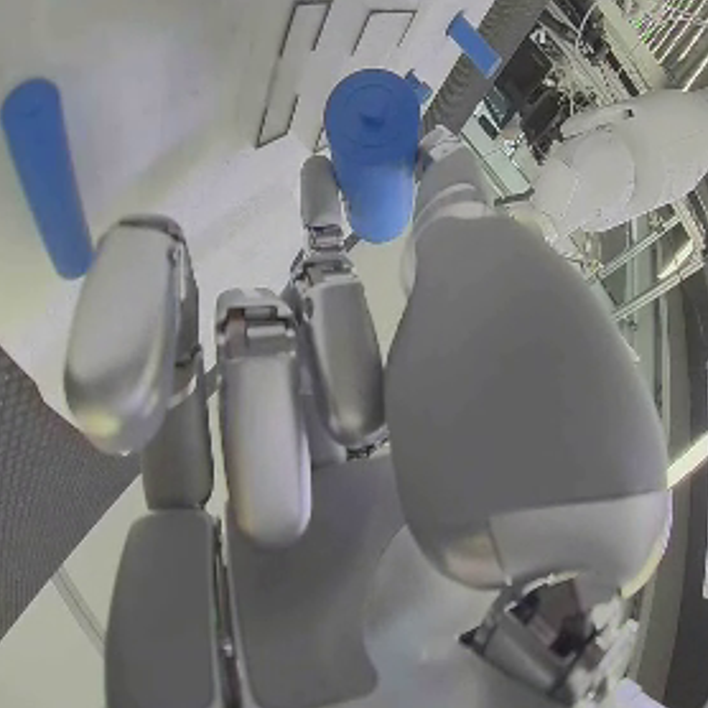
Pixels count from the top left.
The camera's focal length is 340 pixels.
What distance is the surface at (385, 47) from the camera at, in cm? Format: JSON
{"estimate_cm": 15.5}

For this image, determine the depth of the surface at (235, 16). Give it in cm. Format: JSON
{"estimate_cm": 8.2}

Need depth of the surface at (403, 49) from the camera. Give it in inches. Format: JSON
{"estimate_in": 6.8}

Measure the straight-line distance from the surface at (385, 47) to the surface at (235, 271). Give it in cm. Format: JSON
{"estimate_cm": 15.1}

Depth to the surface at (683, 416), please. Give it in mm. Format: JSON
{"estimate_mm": 1742}

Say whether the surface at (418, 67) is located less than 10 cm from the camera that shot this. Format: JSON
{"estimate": false}

